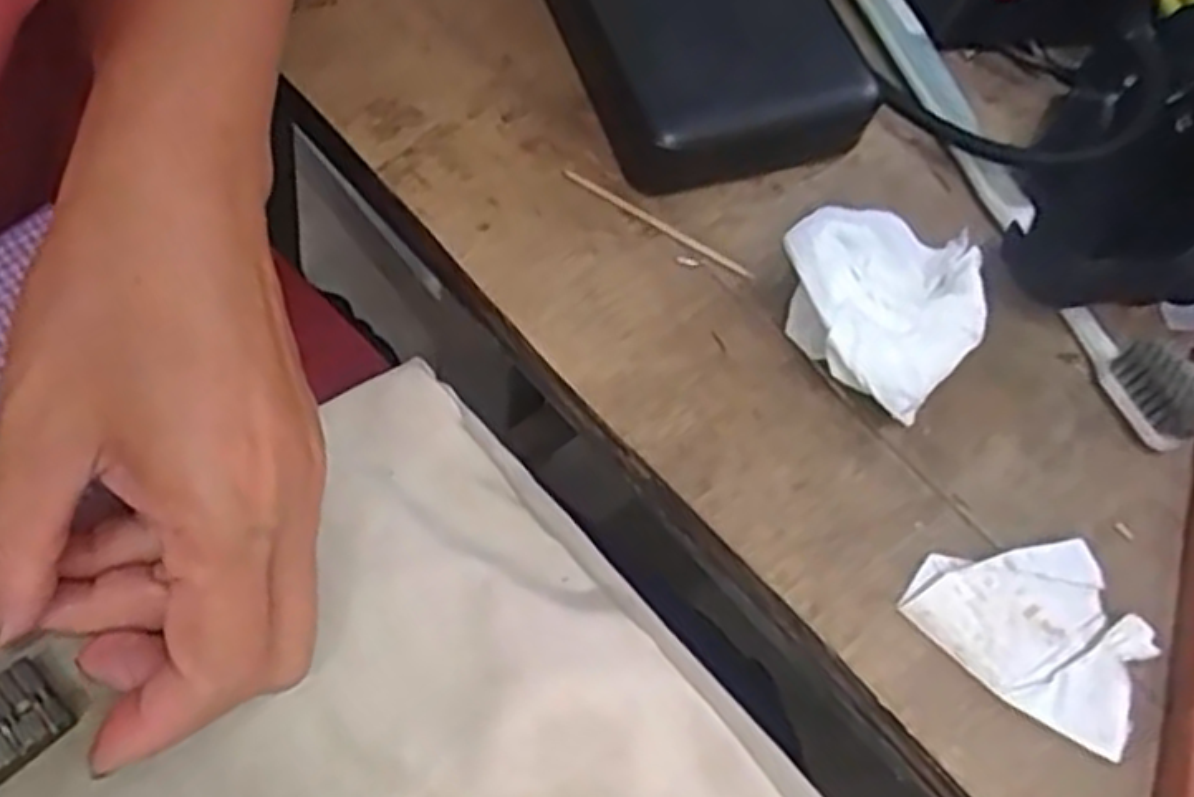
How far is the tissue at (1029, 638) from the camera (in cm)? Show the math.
Opposite edges: (902, 593), (1131, 728)
Actual span ≈ 6.2 cm
Span in pixels = √((1131 − 902)² + (728 − 593)²) = 266 px
Focal length ≈ 1070 px
Depth = focal length × actual span ÷ span in pixels = 1070 × 6.2 ÷ 266 = 24.9 cm
